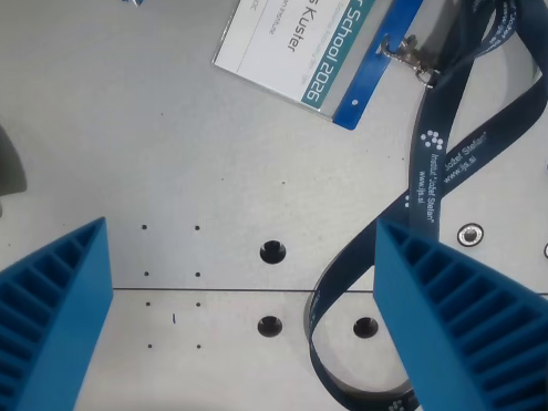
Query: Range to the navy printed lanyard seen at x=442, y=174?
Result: 43.9 cm
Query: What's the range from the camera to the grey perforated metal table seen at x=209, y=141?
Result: 43.0 cm
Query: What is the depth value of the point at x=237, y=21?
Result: 40.1 cm
